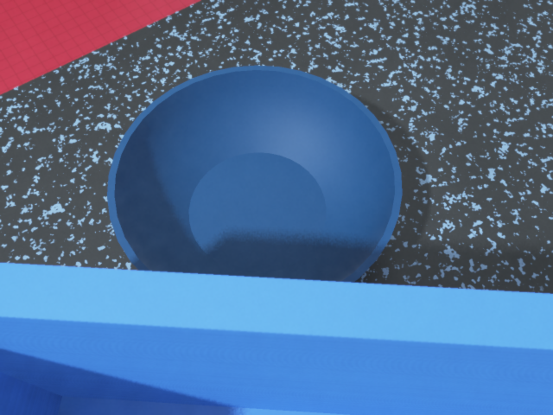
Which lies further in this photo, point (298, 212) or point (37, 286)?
point (298, 212)

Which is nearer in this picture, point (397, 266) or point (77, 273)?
point (77, 273)

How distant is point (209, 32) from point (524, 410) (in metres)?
0.25

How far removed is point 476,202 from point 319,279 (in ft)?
0.31

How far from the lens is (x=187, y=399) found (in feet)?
0.60

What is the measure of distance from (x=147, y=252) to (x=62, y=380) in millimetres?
59

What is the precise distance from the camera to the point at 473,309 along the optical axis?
95 mm

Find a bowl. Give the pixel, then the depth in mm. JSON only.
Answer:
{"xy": [256, 179], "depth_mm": 245}

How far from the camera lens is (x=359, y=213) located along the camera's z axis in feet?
0.73

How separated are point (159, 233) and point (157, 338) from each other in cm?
12.2

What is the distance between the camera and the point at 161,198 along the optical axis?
23.1 cm

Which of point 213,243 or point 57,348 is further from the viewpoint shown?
point 213,243

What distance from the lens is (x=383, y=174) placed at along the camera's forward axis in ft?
0.72

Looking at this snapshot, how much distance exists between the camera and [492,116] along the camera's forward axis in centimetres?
27.0

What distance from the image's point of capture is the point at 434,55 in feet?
0.96

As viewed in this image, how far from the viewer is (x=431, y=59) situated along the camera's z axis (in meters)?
0.29

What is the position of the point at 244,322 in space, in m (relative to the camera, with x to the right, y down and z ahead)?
(-0.006, 0.022, 0.094)

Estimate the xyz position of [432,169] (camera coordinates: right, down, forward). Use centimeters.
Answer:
(8.0, -2.0, 25.4)
